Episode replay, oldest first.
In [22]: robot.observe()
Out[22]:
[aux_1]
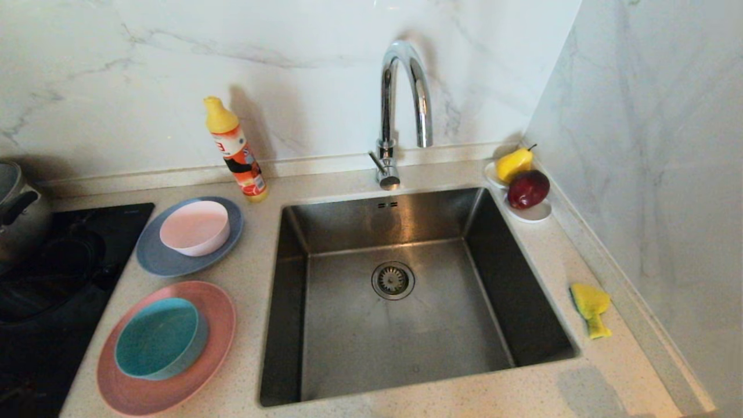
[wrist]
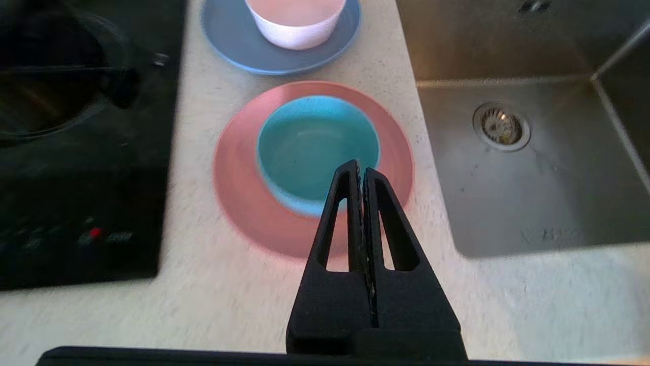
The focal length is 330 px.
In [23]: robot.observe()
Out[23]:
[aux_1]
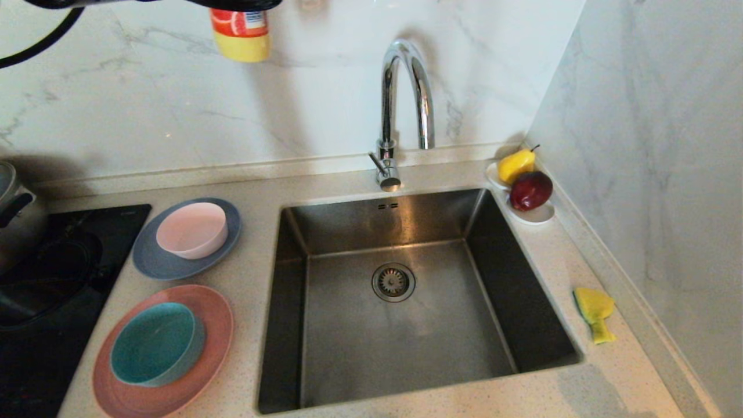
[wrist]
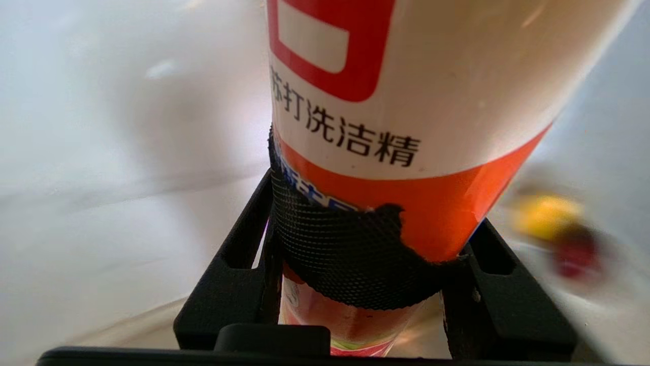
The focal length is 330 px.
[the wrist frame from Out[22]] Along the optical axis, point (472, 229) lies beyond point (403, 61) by 14.9cm.
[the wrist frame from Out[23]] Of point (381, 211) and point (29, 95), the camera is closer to point (381, 211).
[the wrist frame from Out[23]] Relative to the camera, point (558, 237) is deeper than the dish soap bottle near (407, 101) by 48.9cm.
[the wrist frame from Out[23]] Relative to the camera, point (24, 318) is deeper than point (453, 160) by 38.1cm.
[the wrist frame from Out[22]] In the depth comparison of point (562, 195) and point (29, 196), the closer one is point (29, 196).
